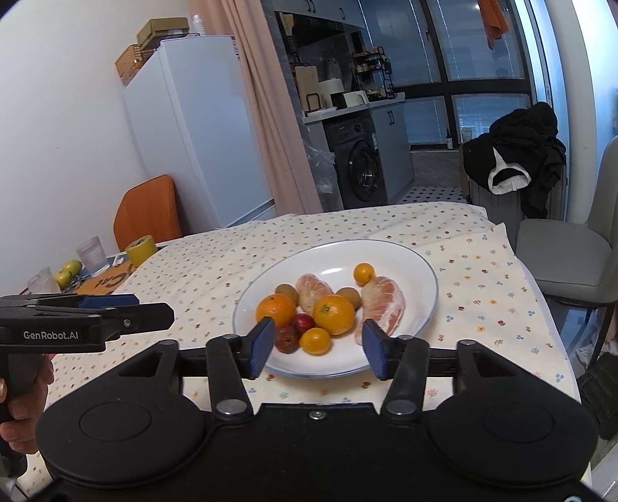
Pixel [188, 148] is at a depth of 1005 mm.
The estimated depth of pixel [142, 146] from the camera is 1192 mm.
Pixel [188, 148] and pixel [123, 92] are 695 mm apart.
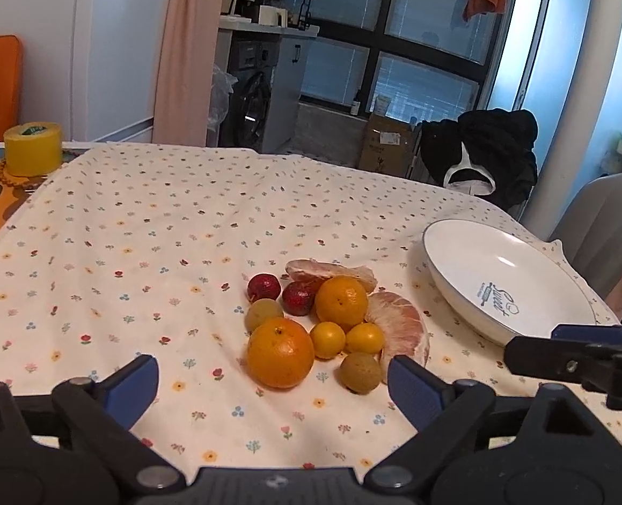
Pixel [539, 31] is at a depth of 1551 mm.
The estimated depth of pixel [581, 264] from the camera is 1088 mm.
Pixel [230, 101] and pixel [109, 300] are 1551 mm apart.
